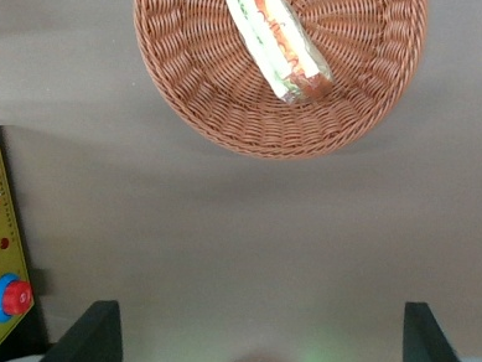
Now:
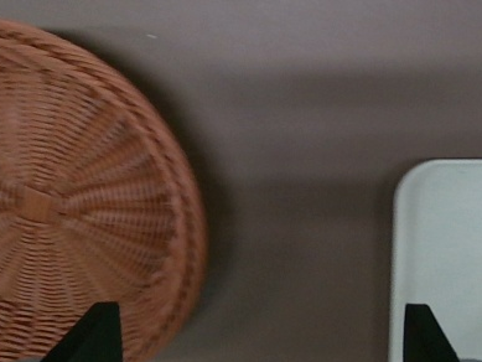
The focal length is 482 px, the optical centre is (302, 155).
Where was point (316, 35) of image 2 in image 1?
out of view
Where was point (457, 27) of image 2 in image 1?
out of view
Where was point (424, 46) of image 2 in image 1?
out of view
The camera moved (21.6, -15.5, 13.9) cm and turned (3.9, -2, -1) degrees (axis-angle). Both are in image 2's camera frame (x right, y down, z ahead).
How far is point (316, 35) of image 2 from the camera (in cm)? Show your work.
Same point in image 1: out of view, so can't triangulate
Depth by eye ≈ 35.5 cm
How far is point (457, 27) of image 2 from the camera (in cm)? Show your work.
Same point in image 1: out of view, so can't triangulate
Depth by eye ≈ 34.7 cm
